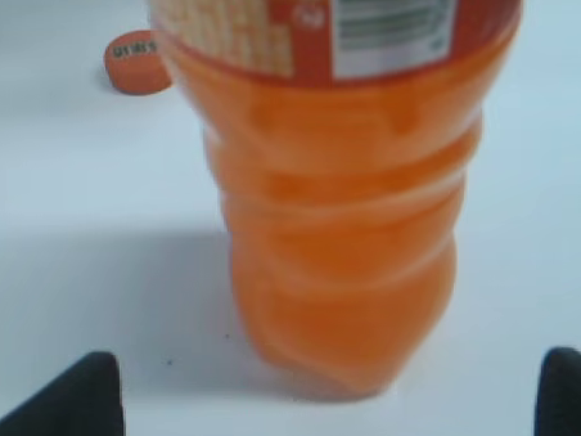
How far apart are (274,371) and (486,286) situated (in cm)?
6.5

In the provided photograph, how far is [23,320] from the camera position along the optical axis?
0.18 meters

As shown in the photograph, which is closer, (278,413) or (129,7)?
(278,413)

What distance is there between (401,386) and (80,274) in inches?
3.94

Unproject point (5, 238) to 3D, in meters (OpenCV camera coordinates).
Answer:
(-0.089, 0.006, 0.203)

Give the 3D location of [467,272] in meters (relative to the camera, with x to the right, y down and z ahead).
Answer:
(0.052, 0.016, 0.185)

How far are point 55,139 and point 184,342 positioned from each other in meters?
0.10

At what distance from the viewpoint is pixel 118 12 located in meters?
0.28

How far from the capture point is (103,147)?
0.743ft

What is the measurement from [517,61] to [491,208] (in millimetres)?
74

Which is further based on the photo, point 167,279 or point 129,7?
point 129,7

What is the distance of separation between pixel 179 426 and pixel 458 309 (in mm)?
82

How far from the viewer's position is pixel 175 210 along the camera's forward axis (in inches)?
8.19

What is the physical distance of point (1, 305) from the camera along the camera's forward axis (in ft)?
0.62

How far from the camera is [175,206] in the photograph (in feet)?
0.69

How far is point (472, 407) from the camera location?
161 millimetres

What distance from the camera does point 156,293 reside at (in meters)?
0.19

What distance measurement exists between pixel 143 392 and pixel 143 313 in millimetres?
24

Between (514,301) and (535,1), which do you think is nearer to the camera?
(514,301)

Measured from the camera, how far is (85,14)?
0.28 meters

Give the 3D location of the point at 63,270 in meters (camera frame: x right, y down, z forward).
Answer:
(-0.068, 0.016, 0.194)
